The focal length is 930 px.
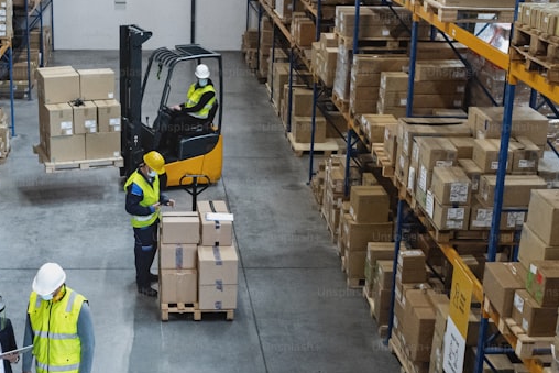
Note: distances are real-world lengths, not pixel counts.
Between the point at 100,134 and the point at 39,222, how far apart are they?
5.40 ft

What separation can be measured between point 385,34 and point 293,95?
4.46 meters

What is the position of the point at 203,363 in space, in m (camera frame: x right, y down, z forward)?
(-0.78, 1.81, 9.44)

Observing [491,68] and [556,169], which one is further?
[491,68]

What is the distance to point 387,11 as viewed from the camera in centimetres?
1187

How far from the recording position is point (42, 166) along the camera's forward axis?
15.0 m

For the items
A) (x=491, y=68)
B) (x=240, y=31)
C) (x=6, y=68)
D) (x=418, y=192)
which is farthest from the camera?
(x=240, y=31)

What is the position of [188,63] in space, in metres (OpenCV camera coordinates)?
(-2.15, -2.91, 21.91)

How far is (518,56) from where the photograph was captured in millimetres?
6468

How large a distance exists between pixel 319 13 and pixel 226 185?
117 inches

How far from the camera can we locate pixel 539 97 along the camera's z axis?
31.7 feet

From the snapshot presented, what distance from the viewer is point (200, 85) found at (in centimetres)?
1373

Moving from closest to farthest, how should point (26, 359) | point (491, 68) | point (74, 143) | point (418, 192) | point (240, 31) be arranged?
point (26, 359), point (418, 192), point (491, 68), point (74, 143), point (240, 31)

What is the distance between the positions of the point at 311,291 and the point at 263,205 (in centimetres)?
288

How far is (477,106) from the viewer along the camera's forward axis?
1008cm

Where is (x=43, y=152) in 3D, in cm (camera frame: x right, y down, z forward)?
(-352, -51, 1361)

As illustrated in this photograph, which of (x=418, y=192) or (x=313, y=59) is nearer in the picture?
(x=418, y=192)

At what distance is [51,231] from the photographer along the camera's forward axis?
40.6 feet

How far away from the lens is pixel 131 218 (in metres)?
11.6

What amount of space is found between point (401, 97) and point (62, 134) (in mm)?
5151

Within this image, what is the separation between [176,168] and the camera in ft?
45.6

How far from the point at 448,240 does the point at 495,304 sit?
153 cm

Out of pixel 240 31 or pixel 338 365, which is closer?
pixel 338 365
